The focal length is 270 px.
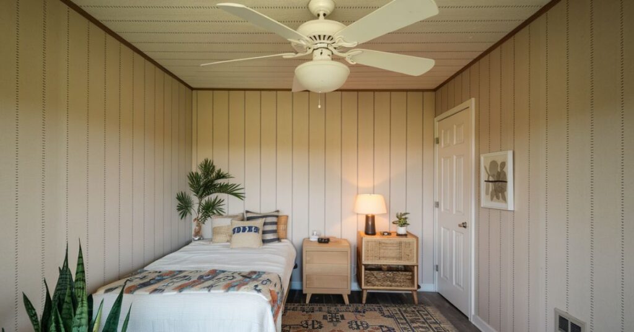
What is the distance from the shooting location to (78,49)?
1862mm

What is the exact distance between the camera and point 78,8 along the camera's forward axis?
6.01 ft

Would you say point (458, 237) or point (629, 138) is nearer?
point (629, 138)

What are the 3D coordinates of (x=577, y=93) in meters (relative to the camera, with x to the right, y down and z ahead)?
(1.53, -0.42, 1.59)

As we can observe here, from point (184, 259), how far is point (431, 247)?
284 centimetres

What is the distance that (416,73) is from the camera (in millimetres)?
1623

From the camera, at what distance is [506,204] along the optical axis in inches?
84.2

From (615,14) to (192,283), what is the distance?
9.55ft

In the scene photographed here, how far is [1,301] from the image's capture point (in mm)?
1396

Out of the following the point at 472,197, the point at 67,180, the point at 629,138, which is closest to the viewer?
the point at 629,138

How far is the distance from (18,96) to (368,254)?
3.04 m

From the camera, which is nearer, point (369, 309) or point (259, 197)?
point (369, 309)

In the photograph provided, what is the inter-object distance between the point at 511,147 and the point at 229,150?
3.02 meters

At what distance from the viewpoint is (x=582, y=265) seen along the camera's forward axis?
155 cm

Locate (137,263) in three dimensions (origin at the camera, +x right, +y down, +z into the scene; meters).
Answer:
(-1.61, 0.88, 2.44)

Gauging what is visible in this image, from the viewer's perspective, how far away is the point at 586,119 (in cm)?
153

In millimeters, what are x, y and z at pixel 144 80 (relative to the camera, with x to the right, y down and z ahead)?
(-1637, -814, 2570)

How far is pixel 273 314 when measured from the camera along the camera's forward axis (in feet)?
5.79

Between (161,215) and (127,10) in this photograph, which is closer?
(127,10)

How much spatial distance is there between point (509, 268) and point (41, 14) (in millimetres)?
3629

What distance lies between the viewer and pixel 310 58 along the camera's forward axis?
8.20 ft

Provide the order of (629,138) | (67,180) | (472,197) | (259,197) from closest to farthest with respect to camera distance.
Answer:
(629,138) < (67,180) < (472,197) < (259,197)

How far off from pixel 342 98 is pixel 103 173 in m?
2.62
